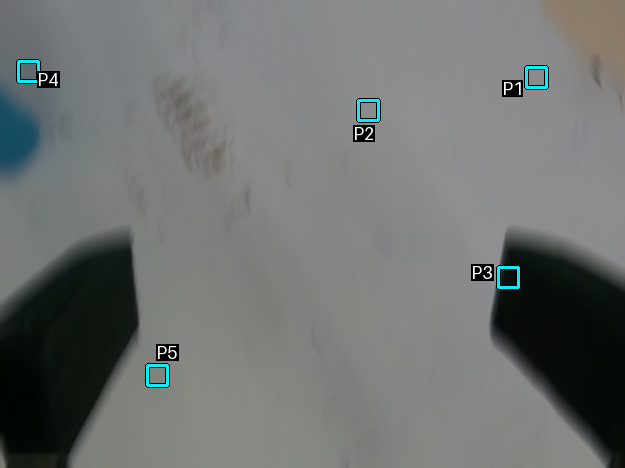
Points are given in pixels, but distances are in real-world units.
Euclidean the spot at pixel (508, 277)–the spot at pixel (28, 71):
321 mm
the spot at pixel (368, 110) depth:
292 mm
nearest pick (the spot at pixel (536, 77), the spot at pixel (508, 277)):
the spot at pixel (508, 277)
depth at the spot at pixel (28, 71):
273 mm
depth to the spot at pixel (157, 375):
240 mm
